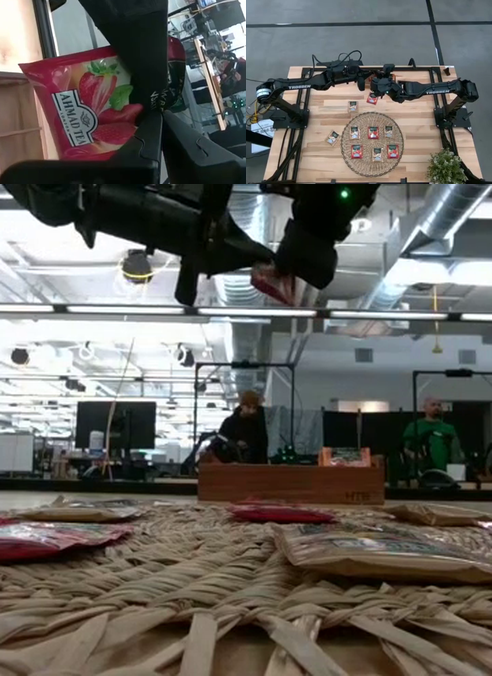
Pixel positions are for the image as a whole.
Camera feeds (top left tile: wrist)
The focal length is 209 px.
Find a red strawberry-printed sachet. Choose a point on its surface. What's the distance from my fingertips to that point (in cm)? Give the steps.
Where the fingertips would meet: at (160, 117), depth ≈ 10.9 cm
Red strawberry-printed sachet: at (86, 115), depth ≈ 10.5 cm
Forward = object depth - fingertip depth = 10.5 - 10.9 = -0.4 cm
Right of the fingertips ≈ -3.8 cm
Down from the fingertips ≈ -0.2 cm
Total distance = √(forward² + right² + down²) = √((-0.4)² + (-3.8)² + (-0.2)²) = 3.8 cm
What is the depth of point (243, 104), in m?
3.19
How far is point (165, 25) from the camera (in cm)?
8.8
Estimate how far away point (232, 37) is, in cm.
320.2
